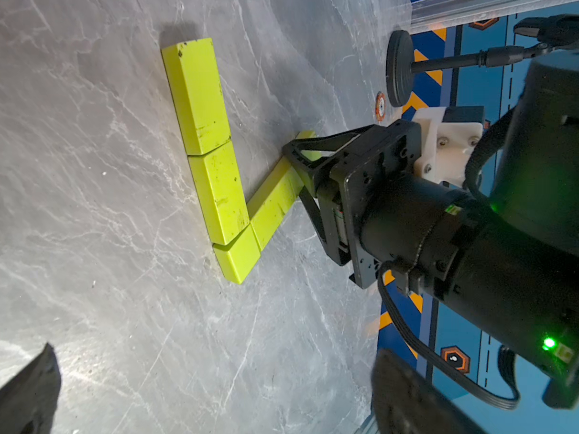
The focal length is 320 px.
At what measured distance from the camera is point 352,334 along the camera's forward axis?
52.9 cm

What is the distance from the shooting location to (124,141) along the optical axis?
15.2 centimetres

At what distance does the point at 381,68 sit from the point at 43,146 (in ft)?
1.653

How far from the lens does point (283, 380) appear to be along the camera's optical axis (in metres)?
0.349

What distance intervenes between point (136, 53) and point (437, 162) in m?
0.231

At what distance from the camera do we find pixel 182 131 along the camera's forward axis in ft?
0.601

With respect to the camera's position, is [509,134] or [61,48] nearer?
[61,48]

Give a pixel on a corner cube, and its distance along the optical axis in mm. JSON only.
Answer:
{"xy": [237, 258], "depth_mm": 228}

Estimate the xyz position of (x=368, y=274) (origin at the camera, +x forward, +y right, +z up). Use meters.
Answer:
(0.260, 0.054, -0.038)

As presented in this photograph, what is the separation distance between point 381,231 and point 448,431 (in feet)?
0.480

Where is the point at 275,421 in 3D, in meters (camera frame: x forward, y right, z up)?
(0.344, -0.019, -0.189)

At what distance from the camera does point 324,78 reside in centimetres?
35.1

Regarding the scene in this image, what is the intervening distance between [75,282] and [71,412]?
0.062 metres

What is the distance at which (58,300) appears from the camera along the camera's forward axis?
134 mm

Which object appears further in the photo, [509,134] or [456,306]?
[456,306]

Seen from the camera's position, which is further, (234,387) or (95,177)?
(234,387)

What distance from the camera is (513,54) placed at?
499mm

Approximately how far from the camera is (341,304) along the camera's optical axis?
0.477m
